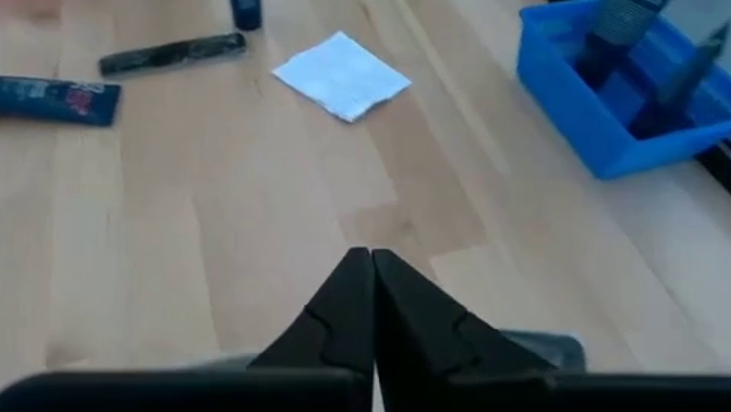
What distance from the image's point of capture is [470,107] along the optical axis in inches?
16.21

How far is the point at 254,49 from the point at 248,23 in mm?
28

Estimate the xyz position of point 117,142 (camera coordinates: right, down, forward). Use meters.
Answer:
(-0.189, -0.048, 0.356)

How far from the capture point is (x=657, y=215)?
14.46 inches

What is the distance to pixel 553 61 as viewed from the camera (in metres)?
0.381

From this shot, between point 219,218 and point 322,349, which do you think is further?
point 219,218

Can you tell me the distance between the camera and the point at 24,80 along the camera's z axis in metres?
0.352

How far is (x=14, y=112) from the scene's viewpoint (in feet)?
1.148

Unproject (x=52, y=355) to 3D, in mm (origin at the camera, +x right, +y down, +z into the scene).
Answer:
(-178, 85, 267)

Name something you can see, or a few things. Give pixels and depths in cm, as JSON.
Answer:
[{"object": "navy tube", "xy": [46, 98], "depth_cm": 35.1}, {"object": "grey tube", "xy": [172, 52], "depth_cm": 41.4}, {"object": "sachet", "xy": [342, 74], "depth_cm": 41.9}]

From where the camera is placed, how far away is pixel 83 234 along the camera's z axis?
12.23 inches

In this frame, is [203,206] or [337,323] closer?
[337,323]

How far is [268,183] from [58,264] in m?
0.145

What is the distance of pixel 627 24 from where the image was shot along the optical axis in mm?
379

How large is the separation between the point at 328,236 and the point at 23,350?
192mm

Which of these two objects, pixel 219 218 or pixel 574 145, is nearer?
pixel 219 218

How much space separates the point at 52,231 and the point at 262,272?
0.472 ft

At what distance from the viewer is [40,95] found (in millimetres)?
350
